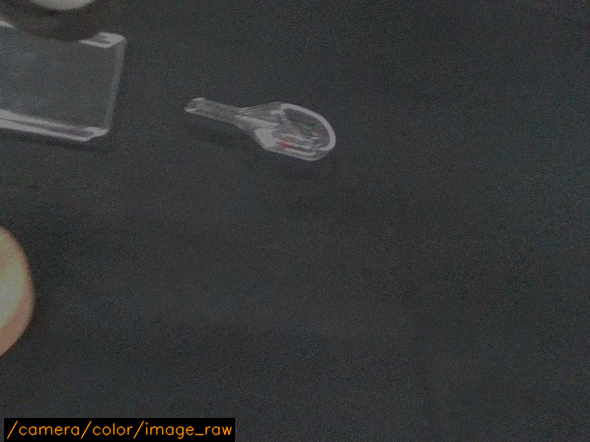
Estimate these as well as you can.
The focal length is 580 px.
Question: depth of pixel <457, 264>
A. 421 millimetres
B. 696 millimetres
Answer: A

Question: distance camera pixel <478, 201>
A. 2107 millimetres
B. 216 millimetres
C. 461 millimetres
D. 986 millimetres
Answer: C

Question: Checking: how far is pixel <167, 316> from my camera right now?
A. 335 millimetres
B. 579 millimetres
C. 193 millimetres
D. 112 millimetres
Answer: A

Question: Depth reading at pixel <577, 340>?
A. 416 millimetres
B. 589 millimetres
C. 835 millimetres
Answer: A

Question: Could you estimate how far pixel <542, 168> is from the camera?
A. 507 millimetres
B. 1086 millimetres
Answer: A

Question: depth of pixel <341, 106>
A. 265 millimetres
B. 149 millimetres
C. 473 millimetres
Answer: C

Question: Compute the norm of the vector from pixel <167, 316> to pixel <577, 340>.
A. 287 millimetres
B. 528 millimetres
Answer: A

